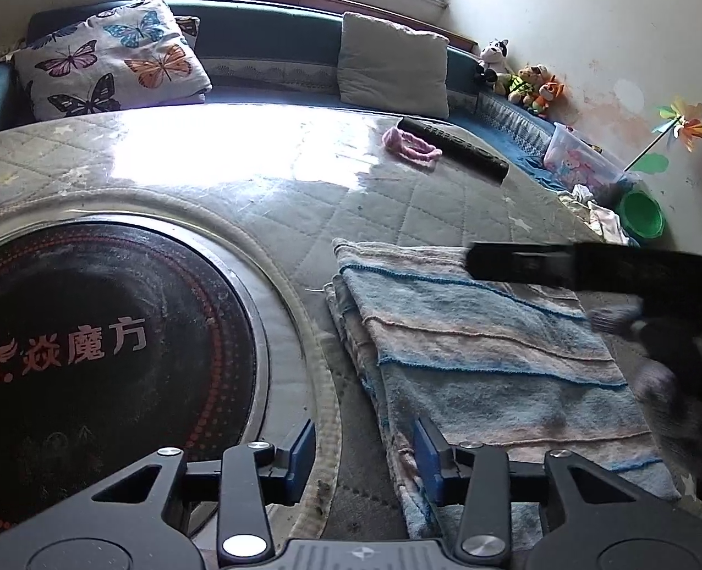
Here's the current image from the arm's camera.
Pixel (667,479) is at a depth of 182 millimeters.
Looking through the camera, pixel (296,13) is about 1495 millimeters away.
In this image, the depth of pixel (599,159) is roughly 1522 millimeters.
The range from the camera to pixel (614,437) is 201 millimeters.
